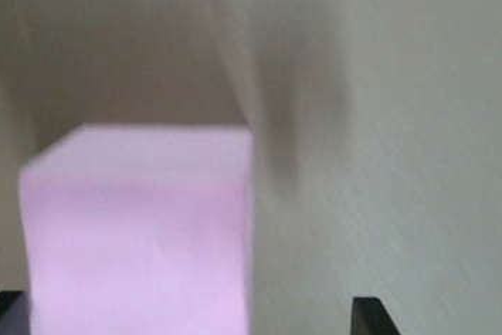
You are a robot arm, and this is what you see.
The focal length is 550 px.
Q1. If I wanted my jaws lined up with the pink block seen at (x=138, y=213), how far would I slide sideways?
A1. Left by 13 millimeters

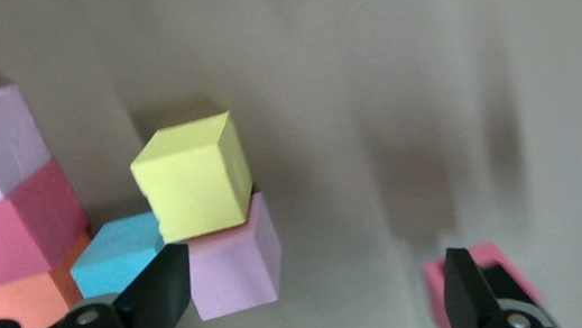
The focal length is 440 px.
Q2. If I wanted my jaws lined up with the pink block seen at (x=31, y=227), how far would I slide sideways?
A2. Left by 204 millimeters

